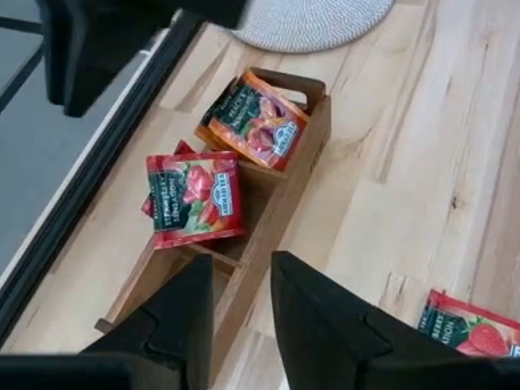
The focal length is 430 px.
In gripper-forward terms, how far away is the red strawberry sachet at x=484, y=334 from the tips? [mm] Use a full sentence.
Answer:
The forward offset of the red strawberry sachet at x=484, y=334 from the gripper's fingertips along the gripper's axis is 134 mm.
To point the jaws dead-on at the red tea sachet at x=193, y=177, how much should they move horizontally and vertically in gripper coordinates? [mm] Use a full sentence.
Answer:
The in-plane displacement from the gripper axis to the red tea sachet at x=193, y=177 amounts to 20 mm left and 37 mm down.
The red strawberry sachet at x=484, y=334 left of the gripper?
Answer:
No.
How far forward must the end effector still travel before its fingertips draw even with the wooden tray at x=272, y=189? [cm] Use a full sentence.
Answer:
Along where the gripper points, the separation between its tips and the wooden tray at x=272, y=189 is 22.2 cm.
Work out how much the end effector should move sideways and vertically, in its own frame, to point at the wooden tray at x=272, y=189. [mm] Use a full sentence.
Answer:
In gripper coordinates, pointing the fingers straight at the wooden tray at x=272, y=189 calls for a shift of 41 mm right and 52 mm down.
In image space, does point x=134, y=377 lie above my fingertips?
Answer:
No.
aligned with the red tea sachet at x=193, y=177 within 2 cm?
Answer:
No.
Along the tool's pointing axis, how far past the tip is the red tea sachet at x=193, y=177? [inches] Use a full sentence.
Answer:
The gripper's remaining advance to be level with the red tea sachet at x=193, y=177 is 8.1 in.
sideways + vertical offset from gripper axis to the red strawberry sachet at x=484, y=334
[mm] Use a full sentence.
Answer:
To line the gripper up with the red strawberry sachet at x=484, y=334 in its own frame, it should move 171 mm right and 122 mm down.
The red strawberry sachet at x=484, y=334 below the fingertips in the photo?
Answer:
Yes.
